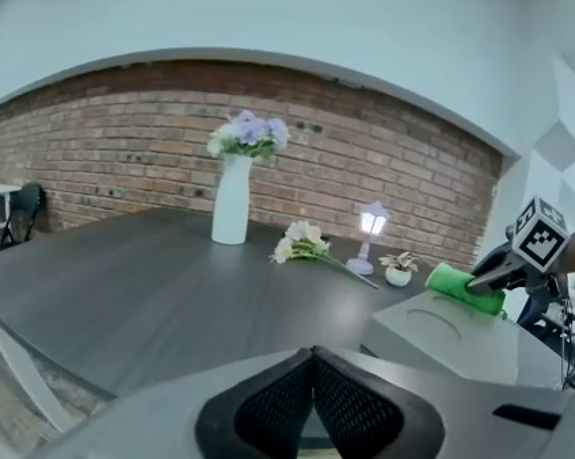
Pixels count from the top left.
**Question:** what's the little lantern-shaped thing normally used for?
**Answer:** It's normally used to give off a soft decorative light.

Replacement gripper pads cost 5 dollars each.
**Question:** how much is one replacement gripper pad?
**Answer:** 5 dollars

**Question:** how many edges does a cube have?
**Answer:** 12 edges

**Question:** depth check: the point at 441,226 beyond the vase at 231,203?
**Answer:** Yep

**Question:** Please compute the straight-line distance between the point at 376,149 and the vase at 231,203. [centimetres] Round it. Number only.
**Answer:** 67

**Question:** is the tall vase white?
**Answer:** Yes, the tall vase is white.

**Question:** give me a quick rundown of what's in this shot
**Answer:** A dark table in front of a brick wall holds a white vase of flowers, a loose flower stem, a small lit lantern, a little potted plant and a pale box, with a gripper at right holding something green.

